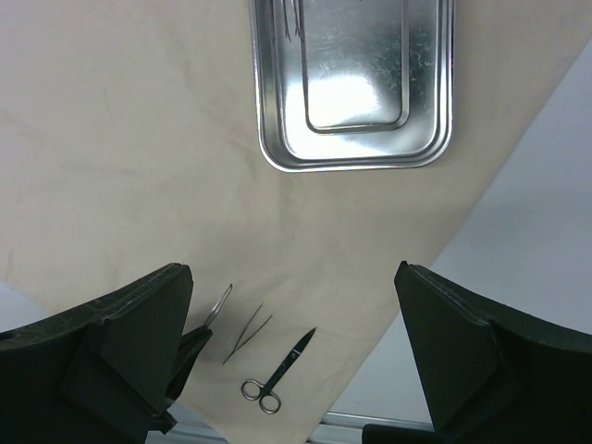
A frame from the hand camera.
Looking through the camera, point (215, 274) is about 0.410 metres away.
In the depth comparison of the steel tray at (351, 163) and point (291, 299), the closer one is the steel tray at (351, 163).
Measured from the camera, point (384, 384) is 0.388 metres away.
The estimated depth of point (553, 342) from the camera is 0.066 metres.
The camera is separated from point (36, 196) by 0.457 metres.
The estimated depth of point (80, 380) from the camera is 0.073 metres.
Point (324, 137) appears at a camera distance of 0.346 metres.
